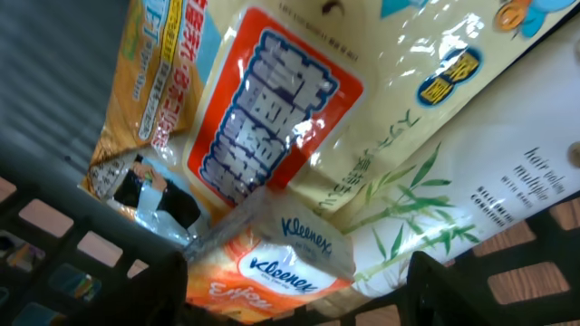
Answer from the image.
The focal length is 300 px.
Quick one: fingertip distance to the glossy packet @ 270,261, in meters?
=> 0.012
